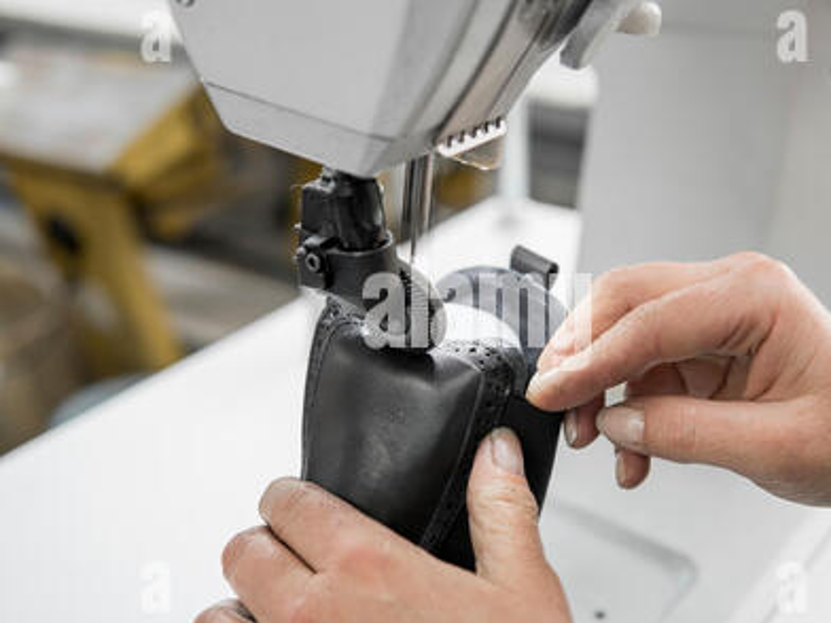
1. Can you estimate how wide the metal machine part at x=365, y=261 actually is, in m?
Roughly 0.040 meters.
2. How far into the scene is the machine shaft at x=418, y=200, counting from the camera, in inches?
Close to 15.6 inches.
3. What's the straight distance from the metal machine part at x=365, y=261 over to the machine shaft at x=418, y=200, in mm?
Roughly 32 millimeters in a straight line.
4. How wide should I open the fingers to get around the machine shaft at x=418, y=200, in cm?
Looks like 0.8 centimeters.
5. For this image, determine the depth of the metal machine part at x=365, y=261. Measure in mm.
379 millimeters from the camera.
